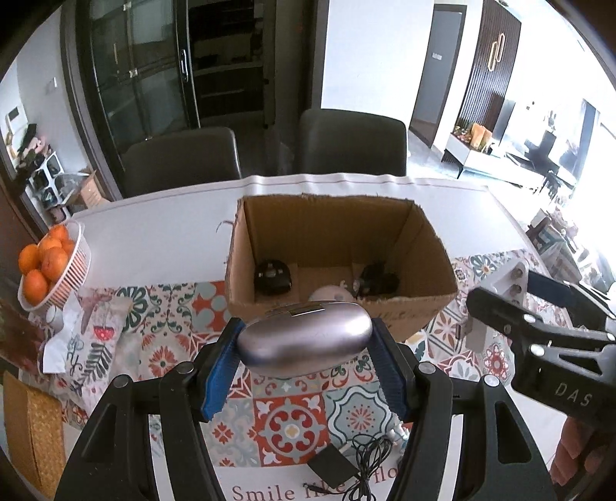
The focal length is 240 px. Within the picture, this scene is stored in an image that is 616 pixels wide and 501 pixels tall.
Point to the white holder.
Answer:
[512, 276]

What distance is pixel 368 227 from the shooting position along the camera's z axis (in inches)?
12.57

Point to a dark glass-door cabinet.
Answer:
[154,66]

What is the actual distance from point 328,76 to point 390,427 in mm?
1396

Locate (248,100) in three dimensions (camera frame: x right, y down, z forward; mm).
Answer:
(-730, -2070, 2461)

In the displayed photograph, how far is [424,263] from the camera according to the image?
10.75 inches

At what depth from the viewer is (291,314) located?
0.317ft

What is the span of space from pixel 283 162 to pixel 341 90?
68.7 centimetres

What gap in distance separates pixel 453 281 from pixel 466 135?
2.601 meters

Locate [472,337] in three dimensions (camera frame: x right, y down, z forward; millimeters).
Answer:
(109, 49, 120)

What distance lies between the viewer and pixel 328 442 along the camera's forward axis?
0.237 m

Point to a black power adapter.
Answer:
[330, 468]

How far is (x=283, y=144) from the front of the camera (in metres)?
1.482

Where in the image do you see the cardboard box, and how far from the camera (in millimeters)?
[424, 247], 272 millimeters

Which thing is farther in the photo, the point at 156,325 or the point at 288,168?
the point at 288,168

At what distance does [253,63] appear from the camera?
6.765 ft

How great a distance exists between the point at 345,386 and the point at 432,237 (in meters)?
0.221

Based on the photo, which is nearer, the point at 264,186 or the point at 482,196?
the point at 264,186

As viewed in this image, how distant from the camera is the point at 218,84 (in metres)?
2.213

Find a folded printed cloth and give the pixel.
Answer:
(86,333)

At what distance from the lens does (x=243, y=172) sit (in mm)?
1757

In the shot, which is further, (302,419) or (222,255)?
(222,255)
